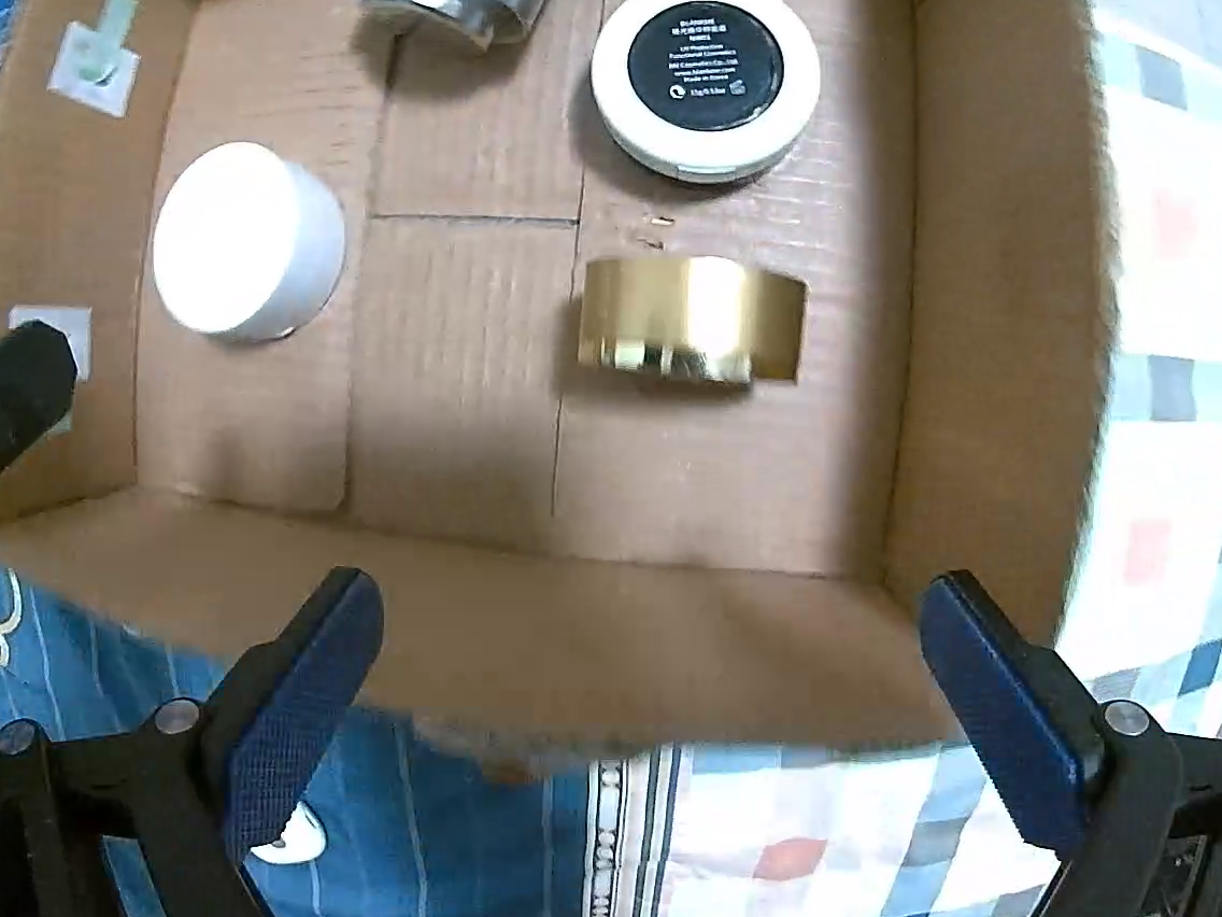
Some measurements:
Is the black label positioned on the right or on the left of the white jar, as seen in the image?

right

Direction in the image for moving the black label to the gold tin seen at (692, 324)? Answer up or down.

down

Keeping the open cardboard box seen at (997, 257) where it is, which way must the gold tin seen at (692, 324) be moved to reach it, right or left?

right

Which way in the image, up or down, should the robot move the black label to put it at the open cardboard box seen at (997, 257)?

down

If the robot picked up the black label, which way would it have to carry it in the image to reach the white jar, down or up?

down

